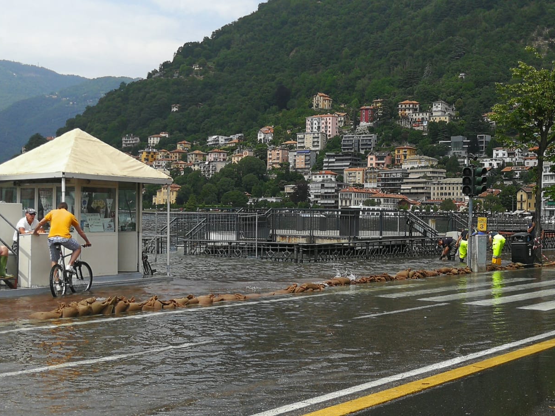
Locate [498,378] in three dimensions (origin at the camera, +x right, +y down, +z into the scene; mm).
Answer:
(2159, 1671, 6725)

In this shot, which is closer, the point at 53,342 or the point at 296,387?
the point at 296,387

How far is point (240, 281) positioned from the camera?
56.9 feet

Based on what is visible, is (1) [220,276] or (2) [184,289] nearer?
(2) [184,289]

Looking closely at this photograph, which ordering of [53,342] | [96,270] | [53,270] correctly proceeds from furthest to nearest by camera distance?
1. [96,270]
2. [53,270]
3. [53,342]

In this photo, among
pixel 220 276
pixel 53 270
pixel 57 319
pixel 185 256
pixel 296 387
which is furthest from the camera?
pixel 185 256

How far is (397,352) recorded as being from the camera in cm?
808

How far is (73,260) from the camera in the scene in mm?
13626

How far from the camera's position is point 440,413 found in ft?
18.3

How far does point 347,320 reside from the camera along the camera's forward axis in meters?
10.6

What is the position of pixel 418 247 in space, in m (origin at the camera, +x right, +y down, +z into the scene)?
(6.15, 1.73, 30.06)

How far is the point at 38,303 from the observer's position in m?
12.5

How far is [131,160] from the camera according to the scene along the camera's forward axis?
16.2m

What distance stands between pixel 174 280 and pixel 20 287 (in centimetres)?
402

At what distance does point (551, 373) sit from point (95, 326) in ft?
20.2

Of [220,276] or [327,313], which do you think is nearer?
[327,313]

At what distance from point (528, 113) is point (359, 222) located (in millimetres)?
8330

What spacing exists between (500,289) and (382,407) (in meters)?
9.95

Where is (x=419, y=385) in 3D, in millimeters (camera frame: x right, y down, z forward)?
(1334, 1670, 6481)

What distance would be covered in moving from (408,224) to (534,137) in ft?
21.5

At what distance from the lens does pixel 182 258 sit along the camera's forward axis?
87.9 feet

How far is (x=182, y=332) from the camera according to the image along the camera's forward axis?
9.54 m

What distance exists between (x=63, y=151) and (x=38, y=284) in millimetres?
2934
